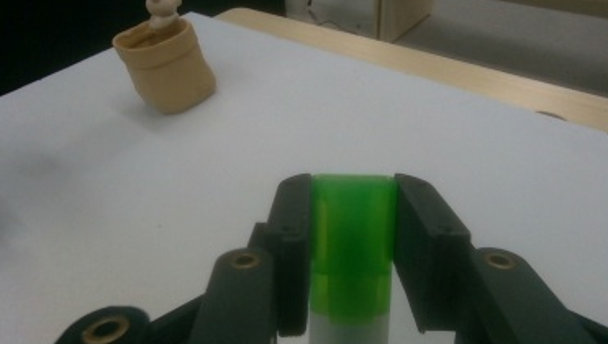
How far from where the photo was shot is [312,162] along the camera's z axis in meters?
0.323

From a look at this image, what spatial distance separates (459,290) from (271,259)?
39 mm

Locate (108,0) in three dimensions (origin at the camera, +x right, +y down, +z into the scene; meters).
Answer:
(-0.648, -0.571, 1.221)

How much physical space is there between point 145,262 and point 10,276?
97 mm

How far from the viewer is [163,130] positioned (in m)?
0.373

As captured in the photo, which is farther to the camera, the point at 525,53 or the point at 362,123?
the point at 525,53

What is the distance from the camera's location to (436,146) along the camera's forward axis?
32.5cm

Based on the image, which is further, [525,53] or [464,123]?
[525,53]

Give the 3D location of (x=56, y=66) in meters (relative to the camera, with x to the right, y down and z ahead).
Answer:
(-0.806, -0.345, 1.200)

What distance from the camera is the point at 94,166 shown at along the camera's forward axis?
0.342m

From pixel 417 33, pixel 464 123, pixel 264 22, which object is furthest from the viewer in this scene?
pixel 417 33

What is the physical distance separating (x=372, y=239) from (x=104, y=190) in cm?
29.8

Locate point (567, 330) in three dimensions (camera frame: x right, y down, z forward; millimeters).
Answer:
(40, 24, 51)

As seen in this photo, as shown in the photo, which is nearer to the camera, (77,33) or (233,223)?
(233,223)

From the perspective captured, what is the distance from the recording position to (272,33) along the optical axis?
57.3 centimetres

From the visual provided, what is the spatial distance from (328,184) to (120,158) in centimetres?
31.4

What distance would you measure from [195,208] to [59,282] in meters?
0.105

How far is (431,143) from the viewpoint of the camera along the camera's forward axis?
12.96 inches

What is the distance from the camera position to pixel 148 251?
270 millimetres

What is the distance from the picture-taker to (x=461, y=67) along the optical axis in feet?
1.475

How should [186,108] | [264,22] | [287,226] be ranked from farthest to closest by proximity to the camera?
1. [264,22]
2. [186,108]
3. [287,226]

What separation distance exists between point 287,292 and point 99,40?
4.775 ft

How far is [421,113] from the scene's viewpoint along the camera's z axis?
1.182ft
